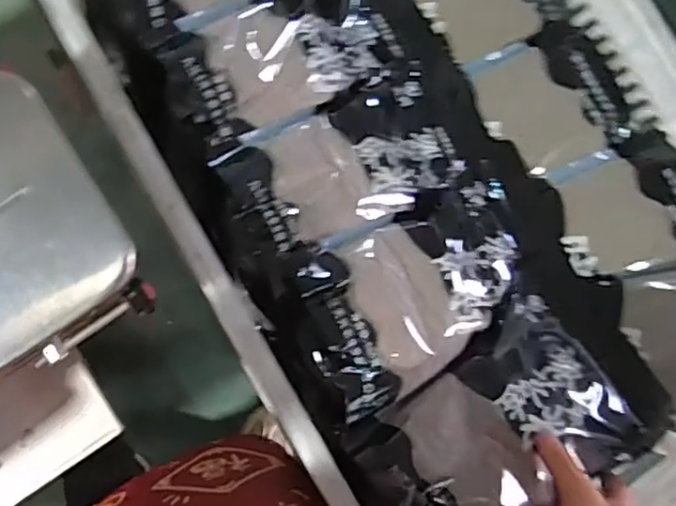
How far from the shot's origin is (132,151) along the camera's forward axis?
1.475 ft

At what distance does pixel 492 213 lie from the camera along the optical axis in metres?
0.56

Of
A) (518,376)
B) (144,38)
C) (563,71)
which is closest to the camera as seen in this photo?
(144,38)

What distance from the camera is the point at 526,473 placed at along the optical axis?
48.7 centimetres

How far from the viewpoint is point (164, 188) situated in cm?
45.3

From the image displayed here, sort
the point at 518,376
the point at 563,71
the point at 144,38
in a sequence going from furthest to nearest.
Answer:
the point at 563,71 → the point at 518,376 → the point at 144,38

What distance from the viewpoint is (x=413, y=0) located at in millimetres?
565

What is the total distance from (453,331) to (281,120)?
20.2 cm

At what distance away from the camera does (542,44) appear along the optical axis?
57.5 cm

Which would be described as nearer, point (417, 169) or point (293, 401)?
point (293, 401)

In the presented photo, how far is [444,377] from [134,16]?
1.167 ft

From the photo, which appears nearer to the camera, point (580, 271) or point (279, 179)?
point (279, 179)

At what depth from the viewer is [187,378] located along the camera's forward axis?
113.5 cm

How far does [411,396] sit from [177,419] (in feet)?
2.10

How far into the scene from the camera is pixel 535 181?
1.892 ft

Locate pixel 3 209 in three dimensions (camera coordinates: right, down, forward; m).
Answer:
(-0.195, -0.025, 0.352)

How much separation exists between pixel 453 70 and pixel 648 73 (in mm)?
158

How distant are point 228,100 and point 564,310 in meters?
0.33

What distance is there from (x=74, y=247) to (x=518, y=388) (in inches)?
13.20

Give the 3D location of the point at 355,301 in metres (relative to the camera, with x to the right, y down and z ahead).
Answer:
(0.010, 0.034, 0.470)

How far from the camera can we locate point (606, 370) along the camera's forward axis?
1.873ft

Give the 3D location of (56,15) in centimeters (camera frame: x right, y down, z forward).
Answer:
(-20.7, -17.5, 44.5)
